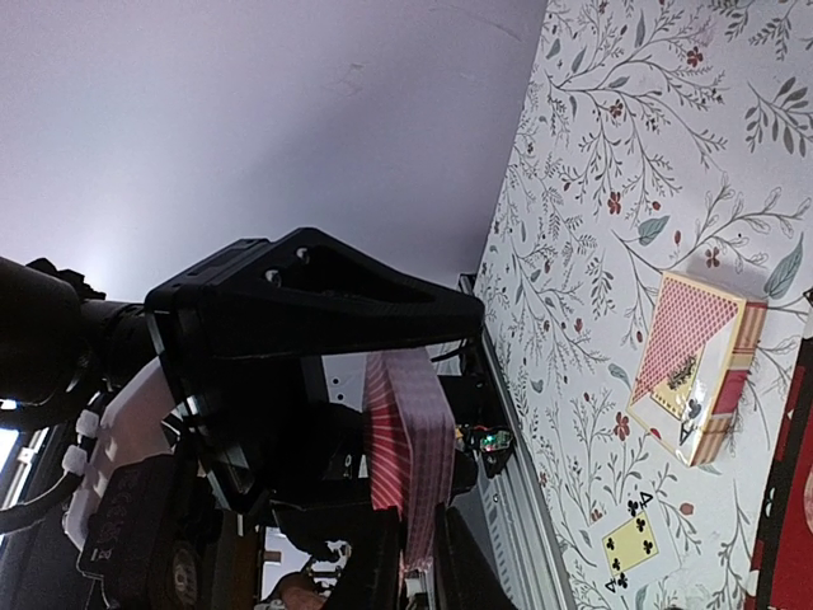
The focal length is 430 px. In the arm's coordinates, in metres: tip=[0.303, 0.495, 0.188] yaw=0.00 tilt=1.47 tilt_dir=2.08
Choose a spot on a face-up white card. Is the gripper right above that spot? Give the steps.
Face-up white card: at (633, 536)
Spot straight below the gripper: (414, 524)
Error right in the image ≈ -0.144 m (measured in the arm's xy plane; from this camera angle, the point appears right of the landing spot)
Error up in the image ≈ -0.006 m
Image right, in the arm's axes = (cos(yaw), sin(yaw)) = (cos(0.00), sin(0.00)) = (1.000, 0.000)
Image up, in the arm's axes = (-sin(yaw), cos(yaw)) = (0.000, 1.000)
Move = error right × image right + error up × image up = -0.144 × (1.000, 0.000) + (-0.006) × (0.000, 1.000) = (-0.144, -0.006) m
Goal = tip + move = (0.303, 0.495) + (-0.144, -0.006) = (0.159, 0.489) m
Length of the move = √((-0.144)² + (-0.006)²) = 0.144 m
Lined up (within 0.02 m)? 0.144 ≥ 0.02, so no
